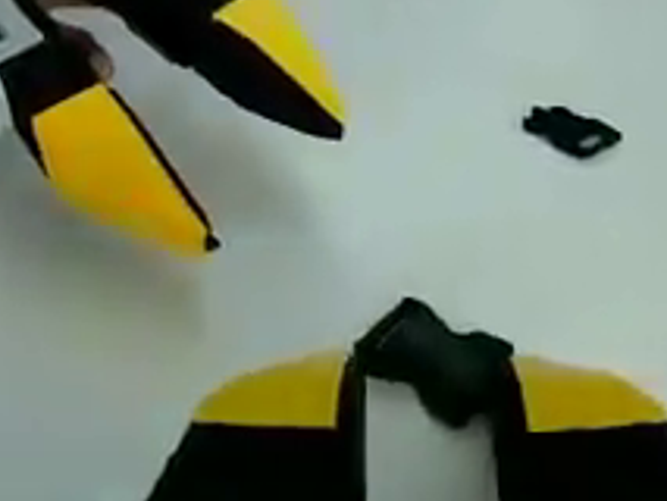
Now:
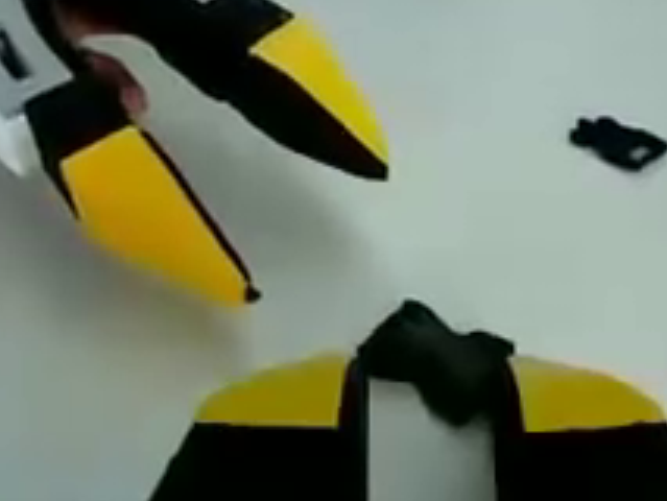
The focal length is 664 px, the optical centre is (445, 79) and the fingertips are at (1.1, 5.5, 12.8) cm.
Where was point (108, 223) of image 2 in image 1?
[76, 180]
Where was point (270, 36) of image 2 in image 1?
[233, 2]
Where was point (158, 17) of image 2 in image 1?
out of view
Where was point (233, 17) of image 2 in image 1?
out of view
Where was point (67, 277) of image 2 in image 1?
[45, 248]
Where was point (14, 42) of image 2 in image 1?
out of view
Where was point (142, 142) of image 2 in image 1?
[110, 99]
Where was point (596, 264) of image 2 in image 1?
[551, 247]
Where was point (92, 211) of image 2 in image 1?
[61, 169]
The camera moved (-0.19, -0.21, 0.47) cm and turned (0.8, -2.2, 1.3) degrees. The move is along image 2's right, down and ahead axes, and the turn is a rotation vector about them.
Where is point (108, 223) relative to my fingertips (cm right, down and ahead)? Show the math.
In image 1: (76, 180)
Lens distortion: too large to triangulate
Depth by eye ≈ 13.7 cm
Right of the camera ≈ -7.8 cm
Down from the camera ≈ 3.3 cm
Offset = (right, down, depth) − fingertips = (-7.8, 3.3, 13.7) − (1.1, 5.5, 12.8) = (-8.9, -2.2, 0.9) cm
Would closing now pinch that exact spot? no
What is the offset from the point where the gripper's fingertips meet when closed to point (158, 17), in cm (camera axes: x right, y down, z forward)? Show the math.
In image 1: out of view, so can't triangulate
Depth by eye ≈ 18.2 cm
Right of the camera ≈ -8.5 cm
Down from the camera ≈ -1.8 cm
Offset = (right, down, depth) − fingertips = (-8.5, -1.8, 18.2) − (1.1, 5.5, 12.8) = (-9.6, -7.3, 5.4) cm
Would closing now pinch that exact spot? no
